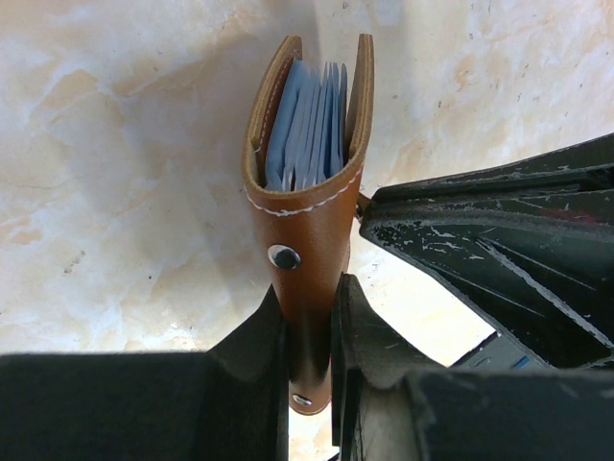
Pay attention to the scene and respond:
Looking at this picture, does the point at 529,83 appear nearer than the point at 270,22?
No

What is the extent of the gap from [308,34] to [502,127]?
131 millimetres

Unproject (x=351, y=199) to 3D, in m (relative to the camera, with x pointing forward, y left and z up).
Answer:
(0.084, -0.009, 0.006)

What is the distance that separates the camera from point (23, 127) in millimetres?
112

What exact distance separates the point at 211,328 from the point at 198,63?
10.2 cm

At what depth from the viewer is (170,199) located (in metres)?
0.141

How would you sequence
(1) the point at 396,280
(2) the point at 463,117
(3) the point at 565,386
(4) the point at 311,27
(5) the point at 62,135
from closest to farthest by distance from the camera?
(3) the point at 565,386
(5) the point at 62,135
(4) the point at 311,27
(2) the point at 463,117
(1) the point at 396,280

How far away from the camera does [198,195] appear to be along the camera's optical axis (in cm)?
14.6

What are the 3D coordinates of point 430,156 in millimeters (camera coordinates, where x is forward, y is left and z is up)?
(200, -60, 36)

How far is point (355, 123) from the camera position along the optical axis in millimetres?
96

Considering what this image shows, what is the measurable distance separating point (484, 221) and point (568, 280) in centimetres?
3.3

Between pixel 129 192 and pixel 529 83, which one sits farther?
pixel 529 83

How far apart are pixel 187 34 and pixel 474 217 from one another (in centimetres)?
9.9

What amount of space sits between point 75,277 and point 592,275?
0.157 m

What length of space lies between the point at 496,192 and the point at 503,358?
27.9 cm

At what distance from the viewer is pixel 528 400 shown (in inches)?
1.24

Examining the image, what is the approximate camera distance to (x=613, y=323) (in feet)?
0.374

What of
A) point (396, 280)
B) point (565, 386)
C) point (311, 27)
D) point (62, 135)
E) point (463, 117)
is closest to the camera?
point (565, 386)

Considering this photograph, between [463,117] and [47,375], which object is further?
[463,117]

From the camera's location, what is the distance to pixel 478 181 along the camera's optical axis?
118mm

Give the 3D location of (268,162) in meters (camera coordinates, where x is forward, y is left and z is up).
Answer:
(0.087, 0.008, 0.014)

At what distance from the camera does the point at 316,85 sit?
10.3 cm

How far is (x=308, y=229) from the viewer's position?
8.0 centimetres
